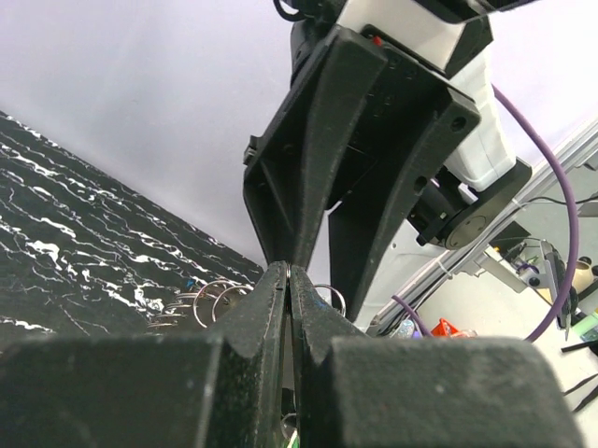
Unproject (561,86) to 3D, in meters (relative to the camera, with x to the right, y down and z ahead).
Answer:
(0.504, -0.264, 0.678)

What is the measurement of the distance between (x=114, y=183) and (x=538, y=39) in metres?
0.828

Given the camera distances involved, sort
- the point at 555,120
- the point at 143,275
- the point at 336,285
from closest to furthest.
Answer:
the point at 336,285 < the point at 143,275 < the point at 555,120

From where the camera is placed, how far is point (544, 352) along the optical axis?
2267 millimetres

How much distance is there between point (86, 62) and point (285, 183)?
2.177 feet

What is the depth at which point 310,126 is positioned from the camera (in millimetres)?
156

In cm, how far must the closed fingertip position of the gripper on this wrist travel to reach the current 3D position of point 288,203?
4.4

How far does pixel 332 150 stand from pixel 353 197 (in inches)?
1.95

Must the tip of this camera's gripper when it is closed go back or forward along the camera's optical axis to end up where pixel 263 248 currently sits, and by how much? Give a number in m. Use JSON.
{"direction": "forward", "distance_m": 0.040}

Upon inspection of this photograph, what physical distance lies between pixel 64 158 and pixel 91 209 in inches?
5.62

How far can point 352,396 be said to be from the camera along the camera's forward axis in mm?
31

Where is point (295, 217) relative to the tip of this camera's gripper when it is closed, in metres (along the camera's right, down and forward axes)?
(0.004, -0.023, 0.022)

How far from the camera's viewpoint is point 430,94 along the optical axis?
0.168m

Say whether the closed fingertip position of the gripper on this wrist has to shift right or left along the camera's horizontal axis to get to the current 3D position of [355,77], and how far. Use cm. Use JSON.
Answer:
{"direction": "right", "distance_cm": 2.8}

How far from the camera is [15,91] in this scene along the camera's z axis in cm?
69.1

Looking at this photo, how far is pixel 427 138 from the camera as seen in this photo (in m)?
0.168

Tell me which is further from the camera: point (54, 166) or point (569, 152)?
point (569, 152)

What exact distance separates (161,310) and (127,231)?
6.71 inches

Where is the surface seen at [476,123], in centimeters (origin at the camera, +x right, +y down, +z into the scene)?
(8.6, -4.8, 16.9)

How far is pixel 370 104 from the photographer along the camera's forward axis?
0.170 metres

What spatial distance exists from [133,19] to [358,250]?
658 mm

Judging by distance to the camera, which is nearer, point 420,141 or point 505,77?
point 420,141

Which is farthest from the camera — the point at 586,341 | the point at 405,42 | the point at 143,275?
the point at 586,341

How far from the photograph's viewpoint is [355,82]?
0.149 m

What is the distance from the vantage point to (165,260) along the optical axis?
2.105ft

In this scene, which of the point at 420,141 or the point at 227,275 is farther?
the point at 227,275

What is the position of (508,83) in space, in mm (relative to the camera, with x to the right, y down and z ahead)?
(404, -268, 675)
